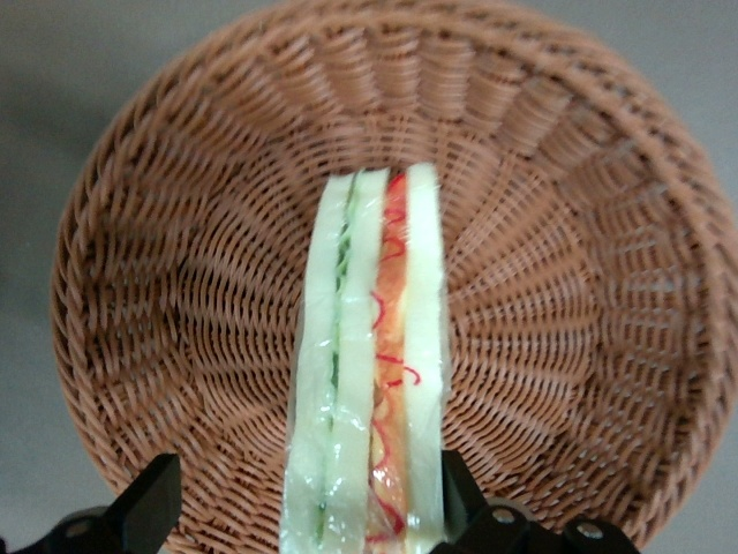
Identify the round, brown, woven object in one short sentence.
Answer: It is a wicker basket.
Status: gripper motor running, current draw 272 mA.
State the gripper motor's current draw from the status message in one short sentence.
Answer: The gripper motor's current draw is 272 mA.
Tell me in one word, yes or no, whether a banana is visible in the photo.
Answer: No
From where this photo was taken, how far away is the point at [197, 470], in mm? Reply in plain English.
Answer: Roughly 222 millimetres from the viewpoint.
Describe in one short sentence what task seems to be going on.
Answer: A gripper seems to be picking up a wrapped sandwich from a basket or placing it there.
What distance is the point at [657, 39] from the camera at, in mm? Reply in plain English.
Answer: Close to 203 millimetres.
